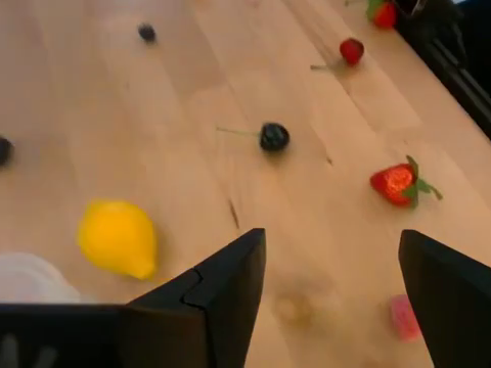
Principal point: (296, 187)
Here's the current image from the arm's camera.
Assuming camera axes x right, y down, z forward, what's the position vector of the yellow lemon with respect to the gripper fingertips, in centimetres?
(-11.7, 1.3, 8.7)
